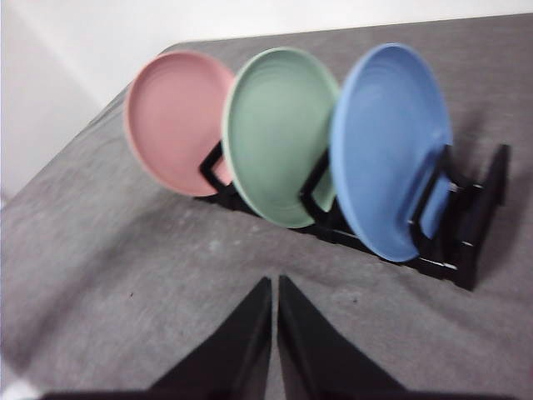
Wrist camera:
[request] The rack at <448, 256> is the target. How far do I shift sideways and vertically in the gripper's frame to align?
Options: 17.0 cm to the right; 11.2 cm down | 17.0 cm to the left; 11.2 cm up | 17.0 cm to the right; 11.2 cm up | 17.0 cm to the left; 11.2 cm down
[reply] 17.0 cm to the right; 11.2 cm down
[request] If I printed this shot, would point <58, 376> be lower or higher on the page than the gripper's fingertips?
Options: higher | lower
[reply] lower
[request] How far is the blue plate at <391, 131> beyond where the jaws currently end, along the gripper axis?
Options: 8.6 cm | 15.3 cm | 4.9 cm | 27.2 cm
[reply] 27.2 cm
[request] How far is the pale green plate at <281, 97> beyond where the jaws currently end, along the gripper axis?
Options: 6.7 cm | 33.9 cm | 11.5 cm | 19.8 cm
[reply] 33.9 cm
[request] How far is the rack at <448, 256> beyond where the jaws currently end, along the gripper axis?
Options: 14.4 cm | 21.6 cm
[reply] 21.6 cm
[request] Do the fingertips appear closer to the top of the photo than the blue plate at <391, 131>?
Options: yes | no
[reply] no
